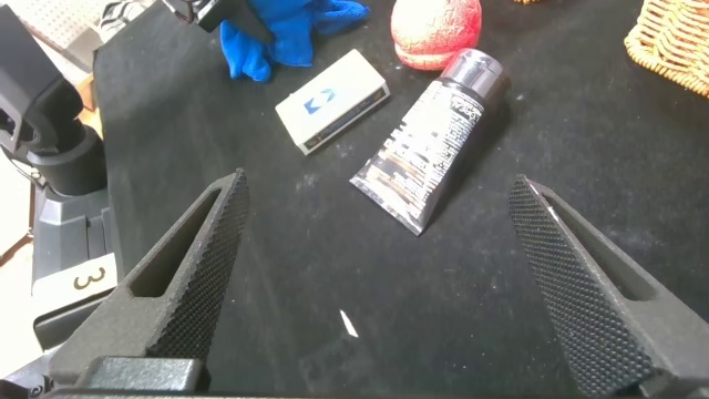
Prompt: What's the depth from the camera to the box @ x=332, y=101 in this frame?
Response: 32.8 centimetres

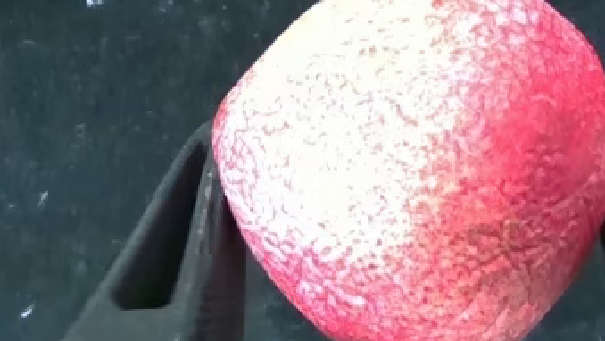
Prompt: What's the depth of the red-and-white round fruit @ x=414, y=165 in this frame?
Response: 8.0 centimetres

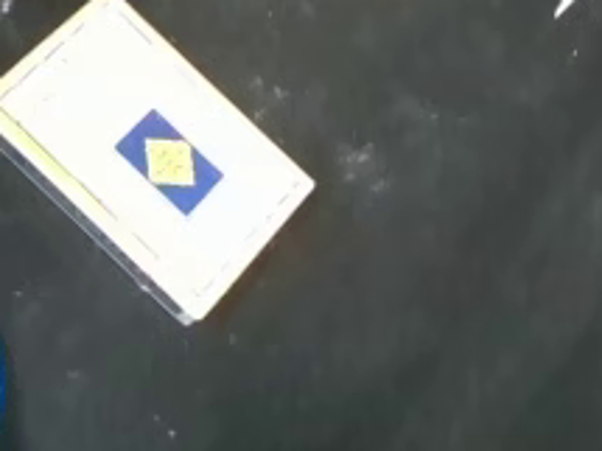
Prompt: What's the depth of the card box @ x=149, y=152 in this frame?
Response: 28.5 centimetres

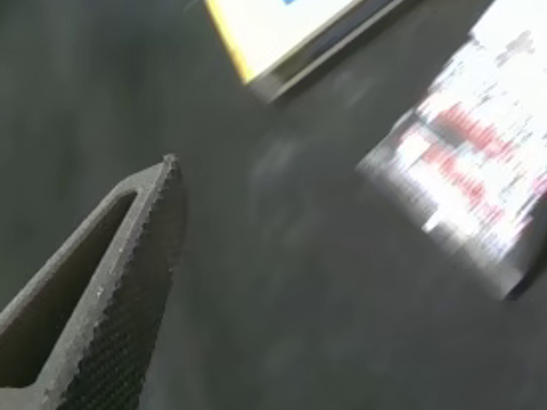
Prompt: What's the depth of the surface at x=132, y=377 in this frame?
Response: 10.4 centimetres

